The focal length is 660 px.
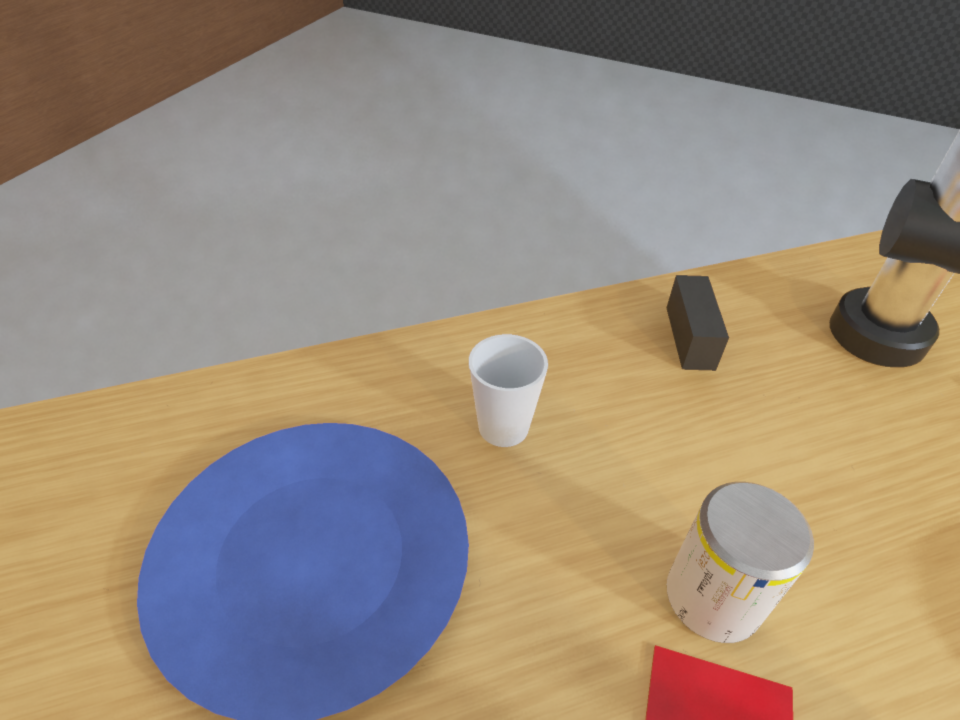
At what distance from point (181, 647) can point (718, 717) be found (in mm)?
381

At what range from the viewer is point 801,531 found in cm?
43.7

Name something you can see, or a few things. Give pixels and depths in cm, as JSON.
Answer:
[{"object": "block", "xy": [696, 323], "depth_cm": 67.2}, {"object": "cup", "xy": [506, 370], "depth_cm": 61.6}]

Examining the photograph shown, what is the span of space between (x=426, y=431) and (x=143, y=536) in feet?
0.83

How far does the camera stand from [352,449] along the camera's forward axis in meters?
0.60

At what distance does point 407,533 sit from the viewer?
1.791 ft

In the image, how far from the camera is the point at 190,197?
220.8 centimetres

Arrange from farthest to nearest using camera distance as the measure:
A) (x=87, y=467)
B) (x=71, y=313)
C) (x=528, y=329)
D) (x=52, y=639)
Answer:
1. (x=71, y=313)
2. (x=528, y=329)
3. (x=87, y=467)
4. (x=52, y=639)

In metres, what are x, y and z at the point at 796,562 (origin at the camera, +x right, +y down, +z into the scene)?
(0.202, 0.130, 0.421)

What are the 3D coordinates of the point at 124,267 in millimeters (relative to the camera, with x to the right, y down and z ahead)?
(-1047, -272, 1938)

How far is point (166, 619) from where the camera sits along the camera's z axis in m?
0.48

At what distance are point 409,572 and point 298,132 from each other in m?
2.37

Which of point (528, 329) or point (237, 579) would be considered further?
point (528, 329)

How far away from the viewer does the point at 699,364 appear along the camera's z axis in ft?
2.25

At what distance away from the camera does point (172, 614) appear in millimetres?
488

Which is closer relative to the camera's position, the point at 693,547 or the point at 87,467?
the point at 693,547

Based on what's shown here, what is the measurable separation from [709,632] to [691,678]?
0.115 ft

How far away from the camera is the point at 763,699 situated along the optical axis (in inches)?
18.21
